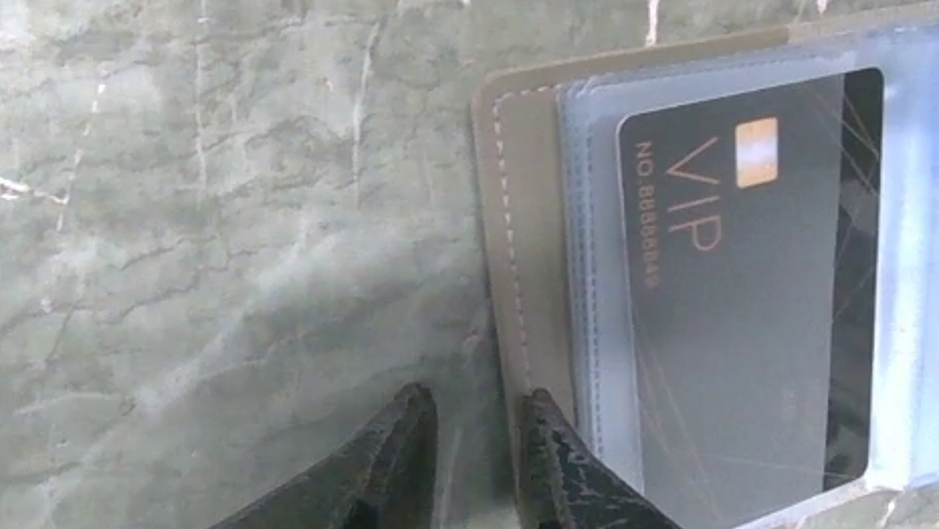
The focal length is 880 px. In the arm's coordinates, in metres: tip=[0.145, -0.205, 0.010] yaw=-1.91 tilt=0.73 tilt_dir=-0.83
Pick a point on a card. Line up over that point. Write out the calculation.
Card: pixel (748, 164)
Going straight down, the gripper lands at: (462, 390)
Error right in the image ≈ 0.052 m
Error up in the image ≈ 0.039 m
Image right, in the arm's axes = (cos(yaw), sin(yaw)) = (cos(-1.91), sin(-1.91)) = (-0.333, -0.943)
Image up, in the arm's axes = (-sin(yaw), cos(yaw)) = (0.943, -0.333)
Move = error right × image right + error up × image up = 0.052 × (-0.333, -0.943) + 0.039 × (0.943, -0.333) = (0.019, -0.062) m
Goal = tip + move = (0.145, -0.205) + (0.019, -0.062) = (0.164, -0.267) m
Distance to move = √(0.019² + (-0.062)²) = 0.065 m
Already lined up (within 0.02 m)? 0.065 ≥ 0.02, so no
